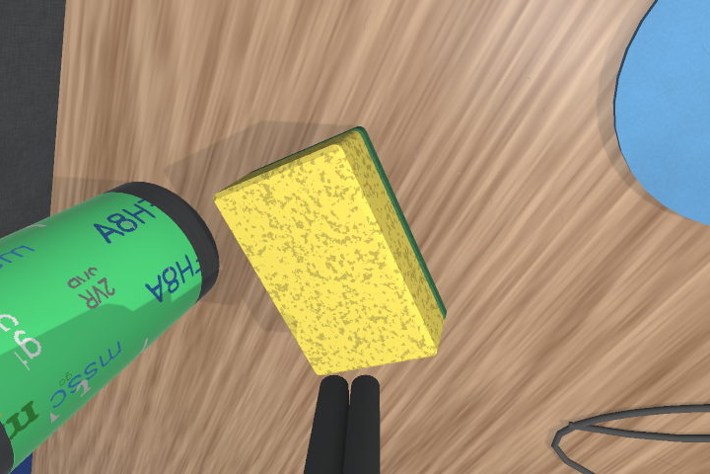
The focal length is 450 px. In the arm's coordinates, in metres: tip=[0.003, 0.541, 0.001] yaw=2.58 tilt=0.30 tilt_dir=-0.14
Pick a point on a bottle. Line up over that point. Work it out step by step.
Bottle: pixel (74, 311)
Where the gripper would land: (375, 339)
Gap right in the image ≈ -0.095 m
Gap up in the image ≈ 0.027 m
Image right, in the arm's axes = (cos(yaw), sin(yaw)) = (cos(2.58), sin(2.58)) = (-0.846, 0.533)
Image up, in the arm's axes = (-sin(yaw), cos(yaw)) = (-0.533, -0.846)
Move = gap right * image right + gap up * image up = -0.095 * (-0.846, 0.533) + 0.027 * (-0.533, -0.846) = (0.066, -0.073) m
New position = tip + move = (0.003, 0.541) + (0.066, -0.073) = (0.069, 0.468) m
Length of the move = sqrt(0.066^2 + (-0.073)^2) = 0.098 m
Lined up before moving (within 0.02 m)? 0.098 >= 0.02, so no
